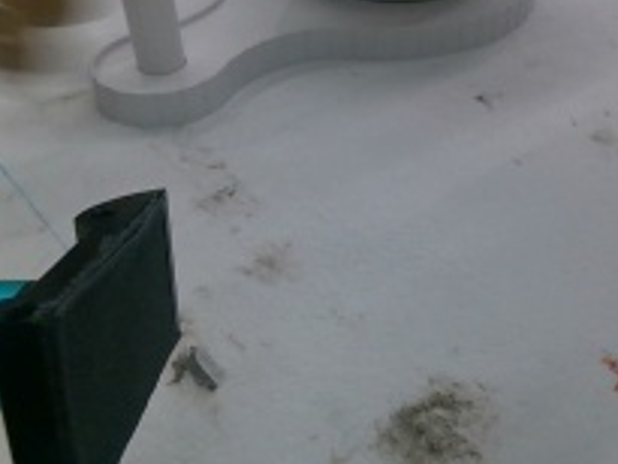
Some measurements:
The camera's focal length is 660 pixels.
Input: From where the camera stands, is point x=601, y=227 or point x=604, y=351 closer?
Output: point x=604, y=351
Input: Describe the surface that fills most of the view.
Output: It is a whitish surface with dirty marks and bits of debris on it.
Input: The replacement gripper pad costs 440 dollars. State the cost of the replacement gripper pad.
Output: The replacement gripper pad costs 440 dollars.
Input: Okay, how far behind point x=91, y=233 does the white stand near x=167, y=16 sit in centimeters?
Output: 17.0
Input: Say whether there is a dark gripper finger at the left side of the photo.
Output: Yes, a dark gripper finger is at the left side.
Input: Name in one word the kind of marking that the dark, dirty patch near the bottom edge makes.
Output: Smudge
Input: What's the range from the camera to point x=381, y=287 in centimeters?
Output: 19.9
